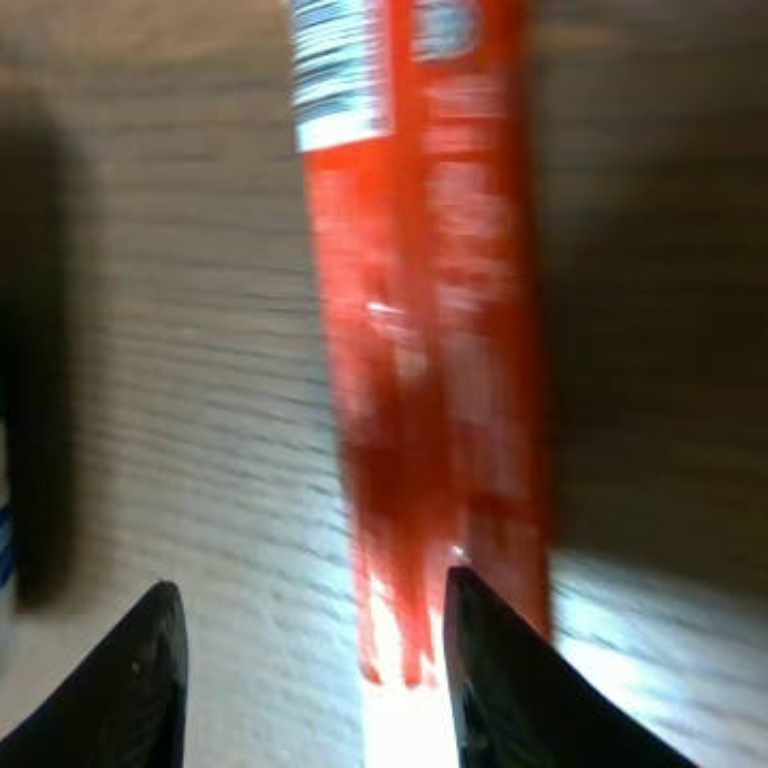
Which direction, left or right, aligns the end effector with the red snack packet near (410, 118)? Pretty sure it's right.
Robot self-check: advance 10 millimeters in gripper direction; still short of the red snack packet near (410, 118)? Yep.
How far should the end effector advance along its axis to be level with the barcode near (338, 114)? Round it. The barcode near (338, 114) is 1 inch ahead.
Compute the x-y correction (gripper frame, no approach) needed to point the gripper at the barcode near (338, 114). To center the barcode near (338, 114) on the tool axis, the gripper moves 6 millimeters right and 65 millimeters up.
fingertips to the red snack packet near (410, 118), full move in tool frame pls Go 15 millimeters right, 65 millimeters up and 25 millimeters forward.
